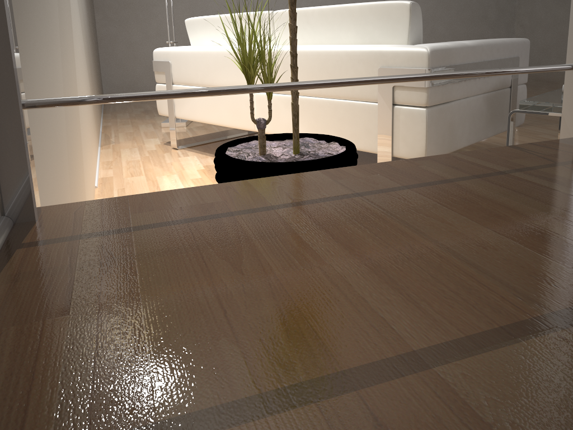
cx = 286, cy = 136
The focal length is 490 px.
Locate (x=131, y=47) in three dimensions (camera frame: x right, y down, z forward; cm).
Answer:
(-180, -104, 569)

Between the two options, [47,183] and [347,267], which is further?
[47,183]

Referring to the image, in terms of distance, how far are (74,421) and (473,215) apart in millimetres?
374

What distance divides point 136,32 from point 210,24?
11.2 feet

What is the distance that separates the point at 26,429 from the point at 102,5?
5.86 metres

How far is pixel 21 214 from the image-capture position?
490 millimetres

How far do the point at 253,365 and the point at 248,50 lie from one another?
39.2 inches

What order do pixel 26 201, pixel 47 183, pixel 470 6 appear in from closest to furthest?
pixel 26 201
pixel 47 183
pixel 470 6

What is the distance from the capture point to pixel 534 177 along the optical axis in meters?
0.58

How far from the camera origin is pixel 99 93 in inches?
163

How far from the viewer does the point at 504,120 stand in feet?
6.88

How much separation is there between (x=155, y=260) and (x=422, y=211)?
26 centimetres

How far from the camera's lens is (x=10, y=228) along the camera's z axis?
47 cm

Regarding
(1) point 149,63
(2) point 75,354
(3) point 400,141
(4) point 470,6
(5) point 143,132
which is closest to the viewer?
(2) point 75,354

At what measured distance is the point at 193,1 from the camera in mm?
5835

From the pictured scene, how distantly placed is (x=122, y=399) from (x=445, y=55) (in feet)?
5.25

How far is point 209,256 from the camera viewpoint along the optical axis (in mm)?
401

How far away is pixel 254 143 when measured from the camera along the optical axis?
139 cm

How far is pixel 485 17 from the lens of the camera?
7.29 meters

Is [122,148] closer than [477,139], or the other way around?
[477,139]

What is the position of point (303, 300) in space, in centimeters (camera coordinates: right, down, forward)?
(1, 11, 33)

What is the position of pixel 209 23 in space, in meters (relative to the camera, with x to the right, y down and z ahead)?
(-0.41, -0.60, 2.62)

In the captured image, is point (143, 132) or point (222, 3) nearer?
point (143, 132)
